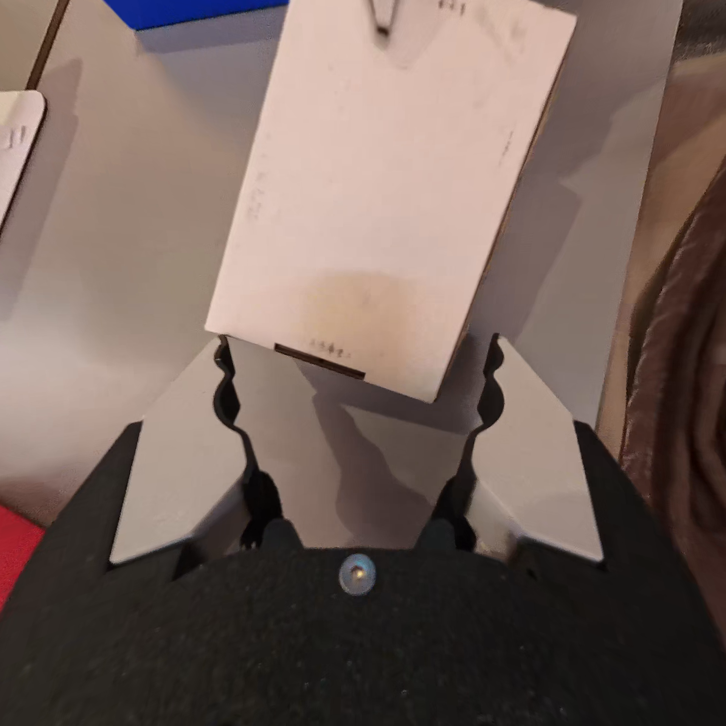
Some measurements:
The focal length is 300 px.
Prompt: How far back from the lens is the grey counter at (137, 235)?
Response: ~0.263 metres.

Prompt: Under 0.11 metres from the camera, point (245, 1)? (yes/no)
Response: No.

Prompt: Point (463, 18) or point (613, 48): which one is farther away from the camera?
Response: Point (613, 48).

